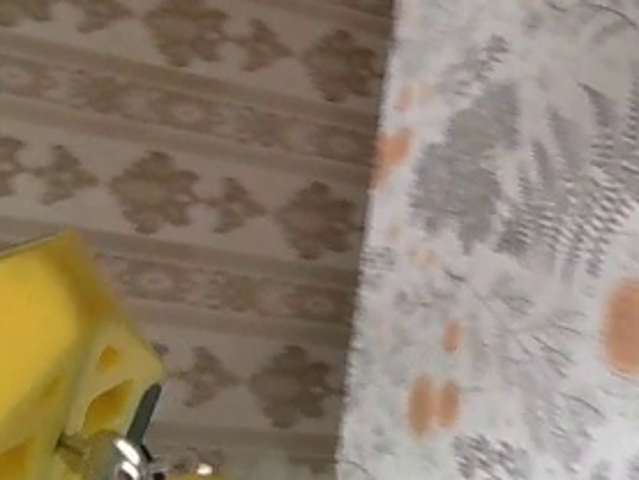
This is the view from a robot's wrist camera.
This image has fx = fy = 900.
Prompt: depth from camera for the small metallic glint seen at (128, 453)
[meters] Tell me briefly.
Response: 0.17 m or so.

Prompt: depth from camera for the spot at pixel (35, 151)
[meters] Tell me briefly.
Response: 0.74 m or so.

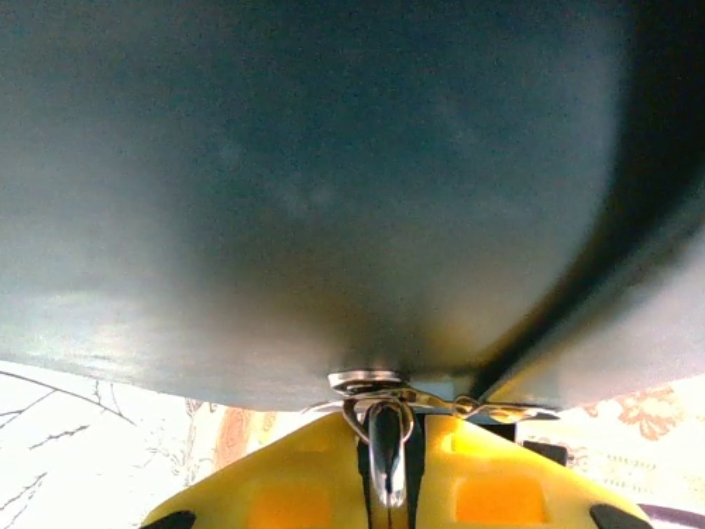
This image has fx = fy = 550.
Prompt: depth from camera for the key seen at (389, 471)
[meters] Tell me briefly.
Response: 0.07 m or so.

Prompt: depth from camera for the spot at pixel (401, 450)
[meters] Tell me briefly.
Response: 0.07 m or so.

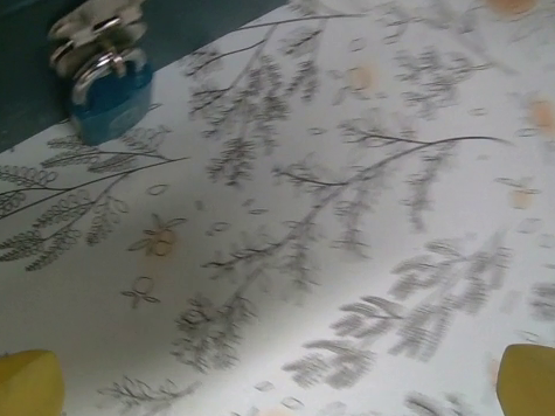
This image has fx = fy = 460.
Prompt: depth from camera for the padlock seen at (110, 96)
[meters] Tell me briefly.
Response: 0.12 m or so.

Prompt: depth from camera for the metal hasp seen at (104, 20)
[meters] Tell me briefly.
Response: 0.09 m or so.

